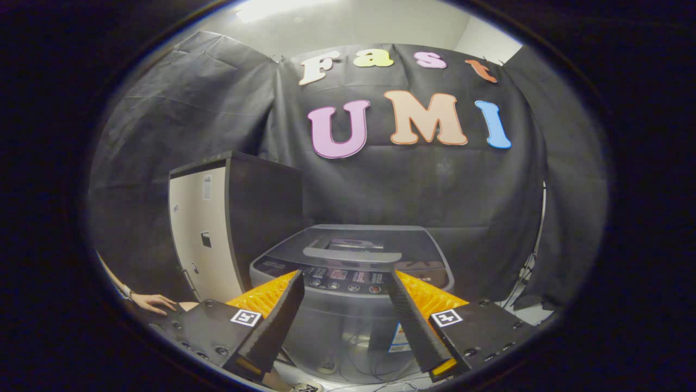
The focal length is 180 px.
### Camera distance of the spot at pixel x=438, y=252?
[A] 48 centimetres [B] 32 centimetres [C] 21 centimetres
B

### The control panel at x=343, y=277 is how far from the long handle at x=352, y=255?
[A] 8 centimetres [B] 5 centimetres
A

### Which one is closer to the lens, the long handle at x=352, y=255 or the spot at pixel x=476, y=256, in this image?
[A] the spot at pixel x=476, y=256 [B] the long handle at x=352, y=255
B

### Find which of the spot at pixel x=399, y=191 and the control panel at x=343, y=277 lies farther from the camera.
[A] the control panel at x=343, y=277 [B] the spot at pixel x=399, y=191
B

